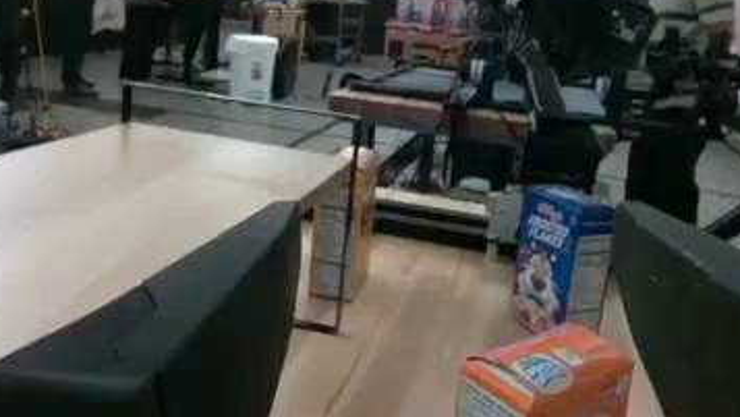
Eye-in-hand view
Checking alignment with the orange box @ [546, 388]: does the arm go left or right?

right

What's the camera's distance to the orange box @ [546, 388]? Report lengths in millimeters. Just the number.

273

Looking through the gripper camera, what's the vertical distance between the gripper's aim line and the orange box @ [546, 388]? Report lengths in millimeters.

142 down

